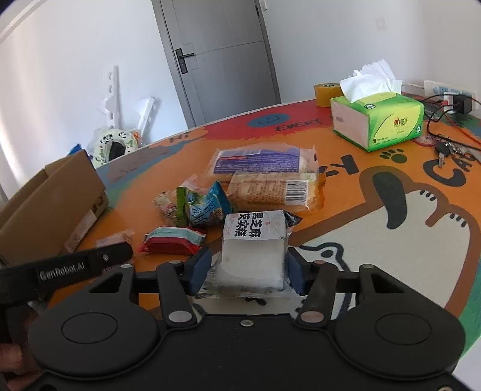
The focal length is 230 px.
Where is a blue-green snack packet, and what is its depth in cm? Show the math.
Position in the image: (197, 209)
Edge pixels: (177, 209), (228, 200)
Apparent size = sqrt((228 - 177)^2 + (209 - 200)^2) = 52 px
Actual size: about 5.0 cm
Distance from the camera = focal length * actual size / apparent size = 230 * 5.0 / 52 = 22.1 cm
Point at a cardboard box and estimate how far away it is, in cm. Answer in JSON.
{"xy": [62, 189], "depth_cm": 22.0}
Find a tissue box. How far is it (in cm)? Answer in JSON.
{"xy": [378, 121], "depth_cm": 24.7}
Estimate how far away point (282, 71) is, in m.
1.627
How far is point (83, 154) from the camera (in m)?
0.262
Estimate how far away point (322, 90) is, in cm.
47.7
